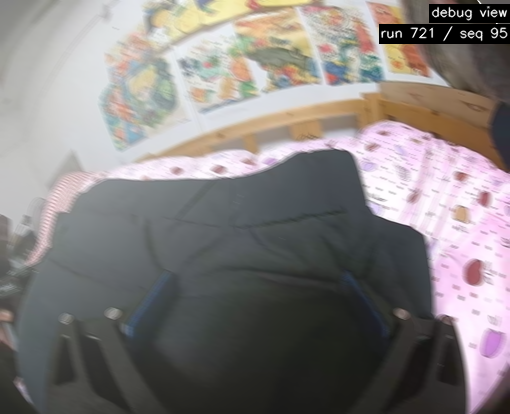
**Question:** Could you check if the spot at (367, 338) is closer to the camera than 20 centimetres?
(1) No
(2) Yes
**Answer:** (2)

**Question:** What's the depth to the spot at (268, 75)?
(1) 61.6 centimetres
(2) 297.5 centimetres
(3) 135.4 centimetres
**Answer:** (1)

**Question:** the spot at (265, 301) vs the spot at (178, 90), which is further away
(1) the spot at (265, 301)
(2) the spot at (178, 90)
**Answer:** (2)

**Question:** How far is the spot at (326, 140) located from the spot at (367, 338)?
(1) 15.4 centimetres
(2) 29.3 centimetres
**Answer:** (2)

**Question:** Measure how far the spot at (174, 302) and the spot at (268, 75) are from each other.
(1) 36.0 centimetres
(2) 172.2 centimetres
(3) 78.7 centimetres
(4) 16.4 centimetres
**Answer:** (3)

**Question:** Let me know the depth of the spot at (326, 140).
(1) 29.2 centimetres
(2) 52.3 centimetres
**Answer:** (1)

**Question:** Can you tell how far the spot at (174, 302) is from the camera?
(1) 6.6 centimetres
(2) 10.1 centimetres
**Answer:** (2)

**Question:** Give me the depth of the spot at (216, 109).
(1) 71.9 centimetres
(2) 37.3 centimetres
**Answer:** (1)

